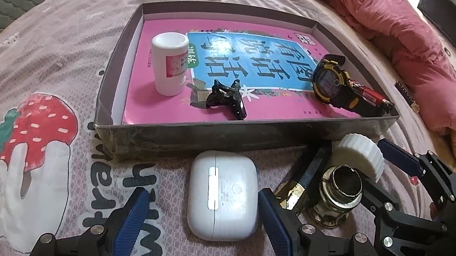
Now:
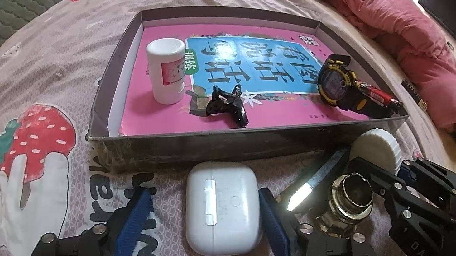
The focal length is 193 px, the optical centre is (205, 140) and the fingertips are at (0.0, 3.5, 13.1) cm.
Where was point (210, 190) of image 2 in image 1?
[214, 176]
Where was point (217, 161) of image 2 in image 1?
[218, 150]
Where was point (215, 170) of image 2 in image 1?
[217, 158]
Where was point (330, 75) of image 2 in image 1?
[324, 74]
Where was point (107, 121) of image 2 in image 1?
[111, 110]
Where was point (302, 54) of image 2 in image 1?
[298, 52]
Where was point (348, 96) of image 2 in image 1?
[342, 94]
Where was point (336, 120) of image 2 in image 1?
[329, 117]
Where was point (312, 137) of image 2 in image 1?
[304, 132]
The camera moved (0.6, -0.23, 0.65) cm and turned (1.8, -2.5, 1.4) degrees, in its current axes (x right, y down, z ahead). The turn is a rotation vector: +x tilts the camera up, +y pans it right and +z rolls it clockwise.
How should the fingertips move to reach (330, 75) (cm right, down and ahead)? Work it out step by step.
Same point in image 1: (324, 74)
Lens distortion: too large to triangulate
Depth by eye ≈ 14.5 cm
Right of the camera ≈ 11.7 cm
Down from the camera ≈ -6.0 cm
Offset = (right, down, depth) - fingertips = (11.7, -6.0, 14.5) - (0.0, 3.5, 13.1) = (11.7, -9.5, 1.4) cm
Between the fingers? no
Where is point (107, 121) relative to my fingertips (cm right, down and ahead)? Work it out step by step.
Same point in image 1: (111, 110)
Lens distortion: too large to triangulate
Depth by eye ≈ 11.9 cm
Right of the camera ≈ -6.7 cm
Down from the camera ≈ -1.3 cm
Offset = (right, down, depth) - fingertips = (-6.7, -1.3, 11.9) - (0.0, 3.5, 13.1) = (-6.7, -4.8, -1.2) cm
Between the fingers? no
